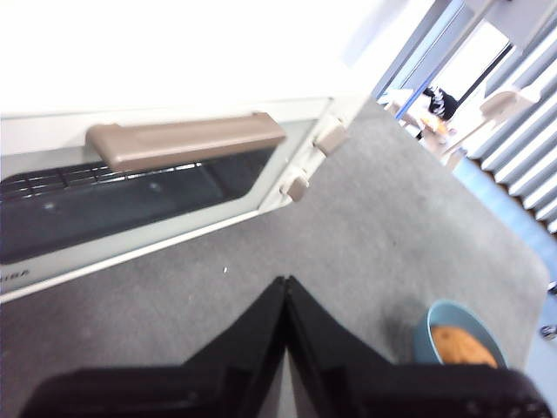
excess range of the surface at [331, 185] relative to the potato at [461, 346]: 192 millimetres
